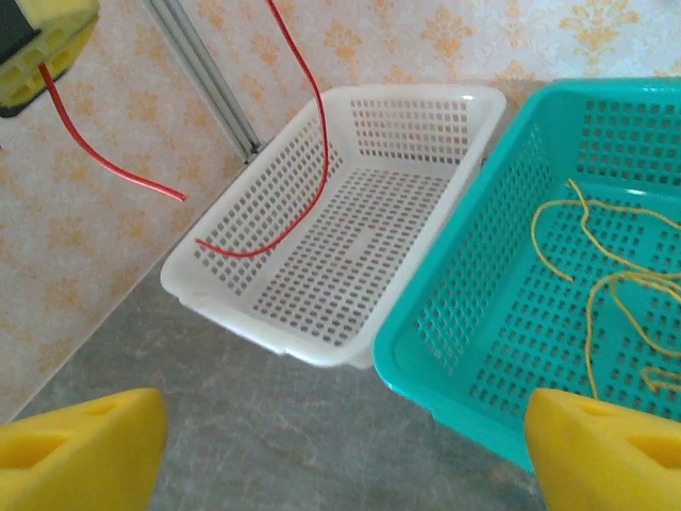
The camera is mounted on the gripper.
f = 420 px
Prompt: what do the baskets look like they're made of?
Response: Plastic, by the look of it

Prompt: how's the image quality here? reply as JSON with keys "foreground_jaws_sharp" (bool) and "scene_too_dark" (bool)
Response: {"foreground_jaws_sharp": false, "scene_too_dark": false}

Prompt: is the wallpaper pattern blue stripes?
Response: No, it's an orange floral-type pattern

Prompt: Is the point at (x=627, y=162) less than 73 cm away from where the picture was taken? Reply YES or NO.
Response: YES

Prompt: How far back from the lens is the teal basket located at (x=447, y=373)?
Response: 34.9 cm

